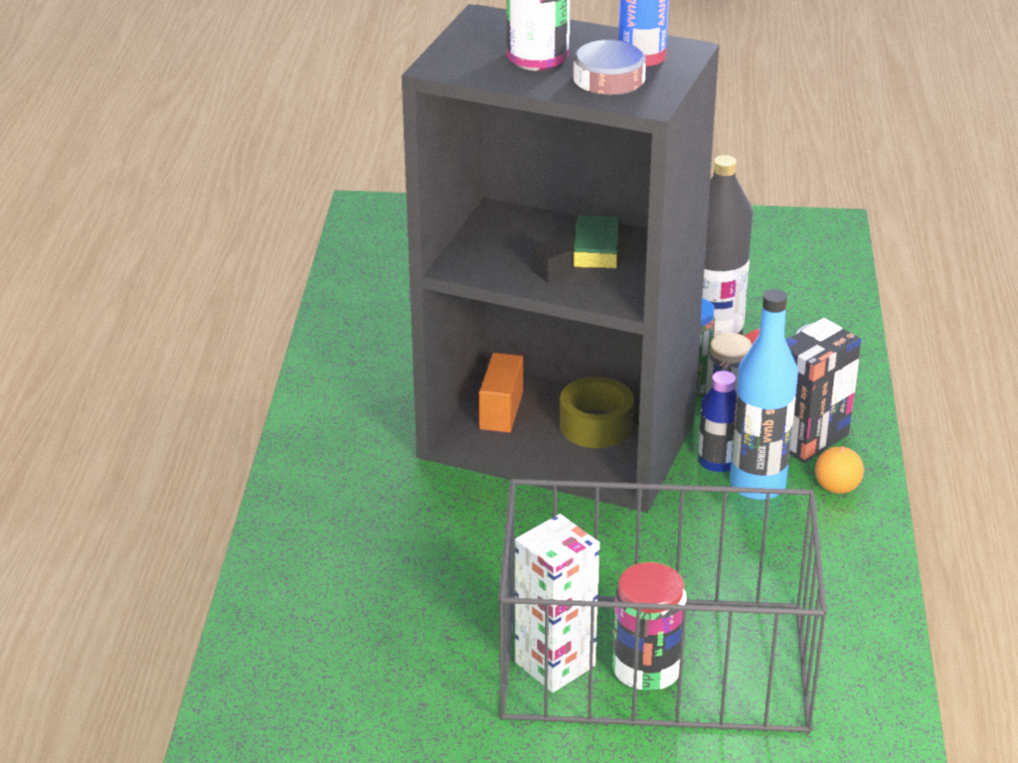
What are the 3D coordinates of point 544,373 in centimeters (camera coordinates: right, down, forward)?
(5.1, -1.2, 275.3)

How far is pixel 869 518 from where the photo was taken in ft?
8.30

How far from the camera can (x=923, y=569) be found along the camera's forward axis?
11.074 ft

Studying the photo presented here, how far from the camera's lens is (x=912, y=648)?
7.648 ft

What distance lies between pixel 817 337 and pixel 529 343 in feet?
1.36

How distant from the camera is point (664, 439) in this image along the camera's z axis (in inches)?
100.09

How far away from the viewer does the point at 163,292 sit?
13.476ft

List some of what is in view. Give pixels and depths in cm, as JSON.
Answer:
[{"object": "block", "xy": [501, 392], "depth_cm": 261.9}, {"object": "box", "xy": [822, 386], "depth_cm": 256.7}]

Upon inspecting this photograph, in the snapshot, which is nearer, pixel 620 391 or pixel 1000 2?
pixel 620 391

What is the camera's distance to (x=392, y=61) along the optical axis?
5.00 metres

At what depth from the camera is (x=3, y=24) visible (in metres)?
5.19

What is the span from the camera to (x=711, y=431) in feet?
8.45

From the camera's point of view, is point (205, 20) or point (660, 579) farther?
point (205, 20)

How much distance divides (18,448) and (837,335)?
1.77 metres

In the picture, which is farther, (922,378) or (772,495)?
(922,378)

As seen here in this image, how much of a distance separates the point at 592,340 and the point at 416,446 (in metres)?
0.29

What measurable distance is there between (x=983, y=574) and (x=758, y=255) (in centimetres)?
75.8

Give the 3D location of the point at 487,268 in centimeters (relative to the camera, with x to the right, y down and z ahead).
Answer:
(-2.8, -14.6, 247.3)
